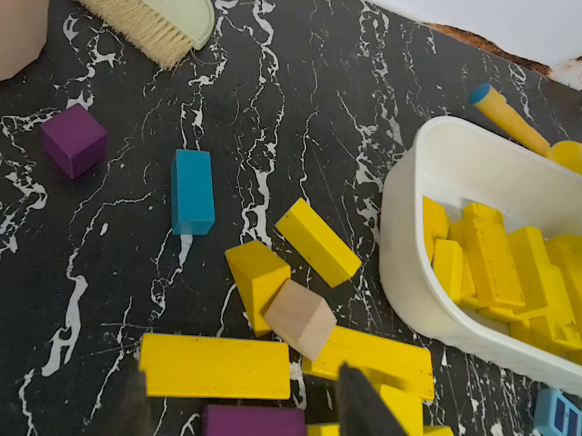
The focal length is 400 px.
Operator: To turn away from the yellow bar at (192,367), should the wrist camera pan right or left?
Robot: Right.
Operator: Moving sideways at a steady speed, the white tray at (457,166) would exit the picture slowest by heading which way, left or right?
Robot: Left.
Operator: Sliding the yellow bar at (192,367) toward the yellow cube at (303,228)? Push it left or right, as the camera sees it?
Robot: Right.
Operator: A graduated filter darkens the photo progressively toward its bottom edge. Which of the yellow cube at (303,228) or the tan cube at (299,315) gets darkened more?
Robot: The tan cube.
